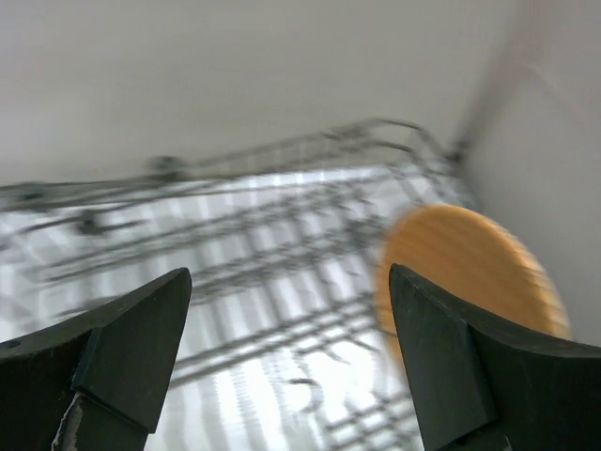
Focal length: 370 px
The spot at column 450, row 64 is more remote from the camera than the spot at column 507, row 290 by 181 millimetres.
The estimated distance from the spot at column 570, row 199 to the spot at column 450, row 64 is 195 millimetres.
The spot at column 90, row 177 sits 462 millimetres from the camera.
